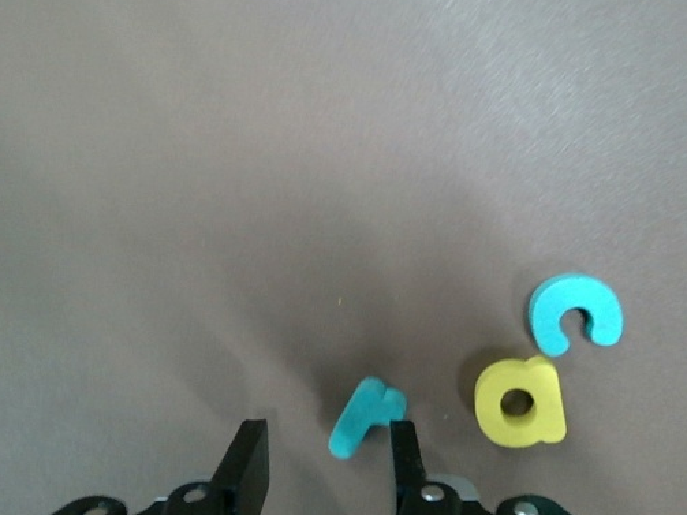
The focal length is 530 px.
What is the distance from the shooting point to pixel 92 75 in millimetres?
166

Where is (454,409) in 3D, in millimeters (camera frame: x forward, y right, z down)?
(162, 34, 47)

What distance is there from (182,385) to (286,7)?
4.83 inches

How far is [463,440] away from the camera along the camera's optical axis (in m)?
0.163

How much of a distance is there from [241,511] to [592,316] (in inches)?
4.19

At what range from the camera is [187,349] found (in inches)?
6.84

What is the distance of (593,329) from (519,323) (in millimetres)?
20

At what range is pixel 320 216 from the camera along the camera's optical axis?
0.160 m

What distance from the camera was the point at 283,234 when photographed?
16.3cm

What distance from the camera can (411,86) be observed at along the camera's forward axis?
0.151 metres

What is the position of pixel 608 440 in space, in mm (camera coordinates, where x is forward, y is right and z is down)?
(156, 79, 55)

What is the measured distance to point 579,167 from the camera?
5.76 inches

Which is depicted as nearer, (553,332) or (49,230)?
(553,332)

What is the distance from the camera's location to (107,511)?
0.111m

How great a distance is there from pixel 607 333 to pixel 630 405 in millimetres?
26

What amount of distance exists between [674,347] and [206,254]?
0.466ft

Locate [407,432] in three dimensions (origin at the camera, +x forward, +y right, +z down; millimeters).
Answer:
(152, 19, 50)

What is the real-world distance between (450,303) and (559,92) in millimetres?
68

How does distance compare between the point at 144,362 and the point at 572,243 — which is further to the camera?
the point at 144,362

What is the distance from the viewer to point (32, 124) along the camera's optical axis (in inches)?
6.75
